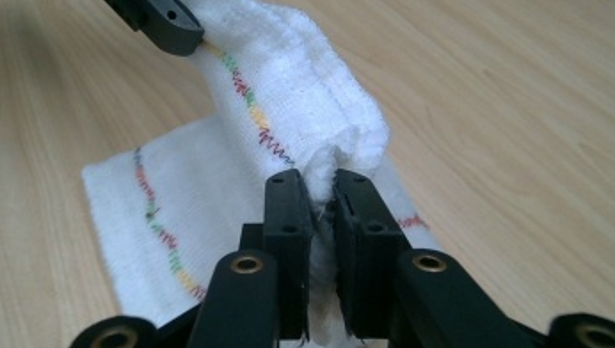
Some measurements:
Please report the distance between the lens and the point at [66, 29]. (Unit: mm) 258 mm
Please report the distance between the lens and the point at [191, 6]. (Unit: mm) 130 mm
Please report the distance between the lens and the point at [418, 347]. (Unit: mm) 68 mm
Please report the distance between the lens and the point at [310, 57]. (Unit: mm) 111 mm
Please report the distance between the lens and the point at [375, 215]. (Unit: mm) 80 mm
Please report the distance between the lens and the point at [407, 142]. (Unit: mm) 229 mm
